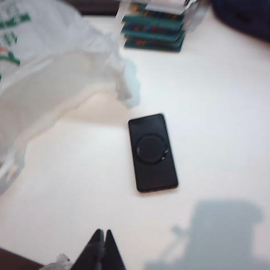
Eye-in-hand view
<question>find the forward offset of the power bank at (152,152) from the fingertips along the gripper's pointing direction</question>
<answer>0.301 m.</answer>
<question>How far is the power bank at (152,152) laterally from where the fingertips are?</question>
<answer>0.046 m right.</answer>
